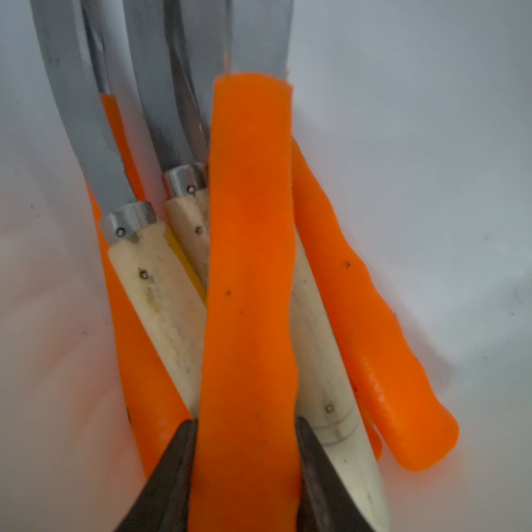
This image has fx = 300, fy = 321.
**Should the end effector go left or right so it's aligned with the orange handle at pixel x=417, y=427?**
right

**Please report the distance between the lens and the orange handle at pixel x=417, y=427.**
about 125 mm

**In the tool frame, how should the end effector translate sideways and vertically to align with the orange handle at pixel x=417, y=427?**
73 mm right / 25 mm down

